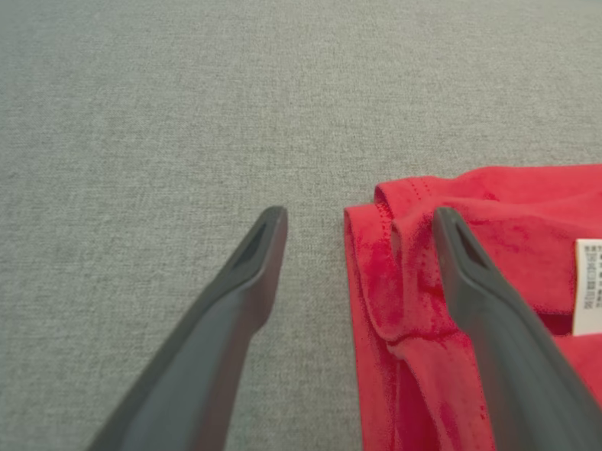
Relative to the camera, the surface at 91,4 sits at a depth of two hundred eighty-two millimetres.
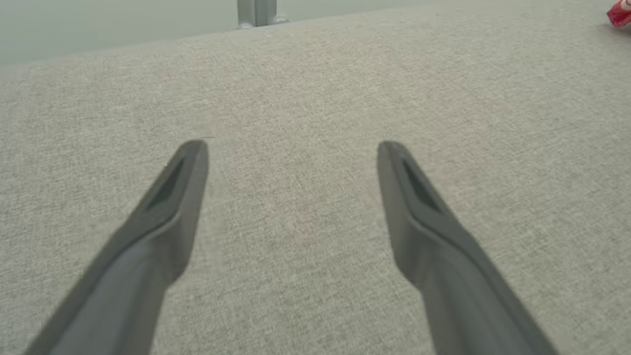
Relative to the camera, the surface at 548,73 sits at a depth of three hundred thirty-one millimetres.
